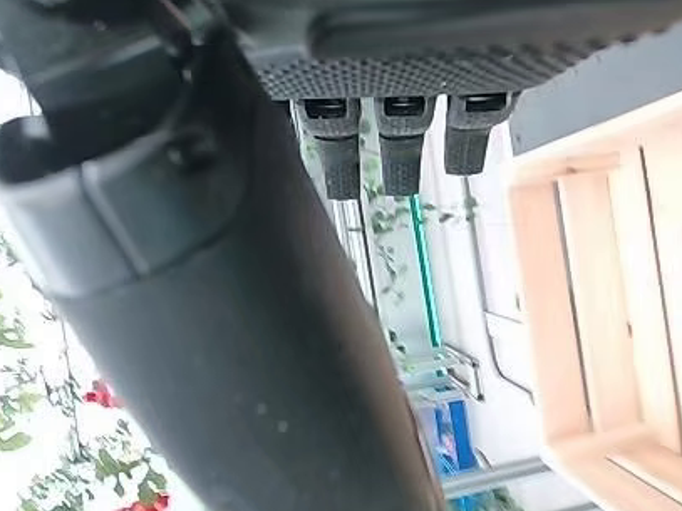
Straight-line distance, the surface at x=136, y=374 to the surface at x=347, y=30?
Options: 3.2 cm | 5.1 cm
5.1 cm
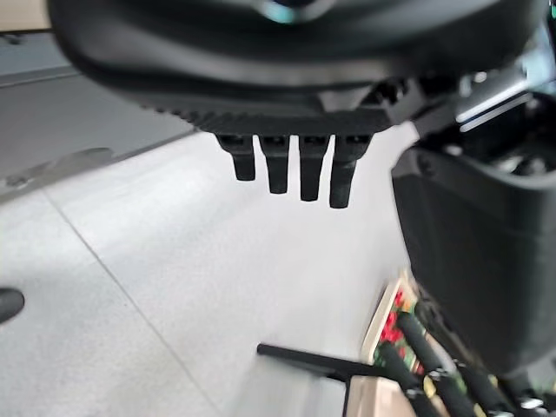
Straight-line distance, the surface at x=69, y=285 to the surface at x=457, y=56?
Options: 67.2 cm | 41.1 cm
67.2 cm
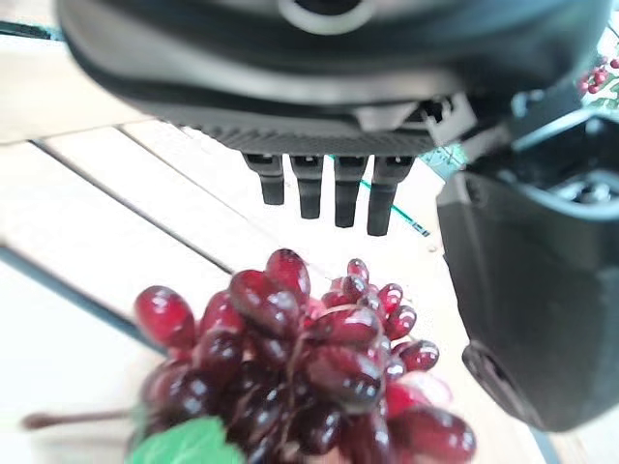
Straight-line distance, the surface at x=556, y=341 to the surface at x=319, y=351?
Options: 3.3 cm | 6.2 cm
6.2 cm
